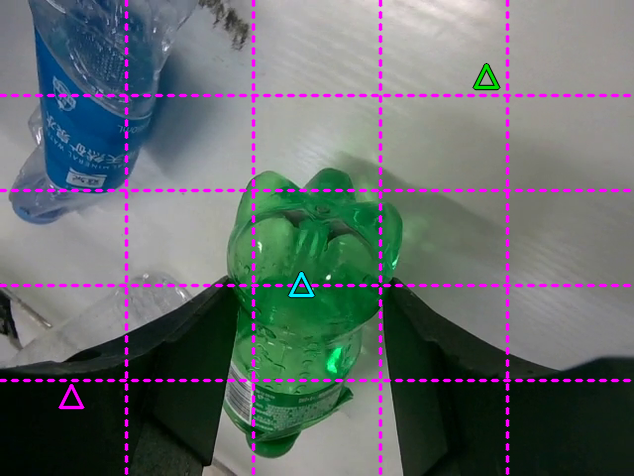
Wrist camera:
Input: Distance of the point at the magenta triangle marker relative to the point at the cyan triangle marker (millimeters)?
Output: 76 mm
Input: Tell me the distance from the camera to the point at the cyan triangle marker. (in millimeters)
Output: 121 mm
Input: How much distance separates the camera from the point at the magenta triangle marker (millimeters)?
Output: 51 mm
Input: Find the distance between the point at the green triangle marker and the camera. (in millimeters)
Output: 126 mm
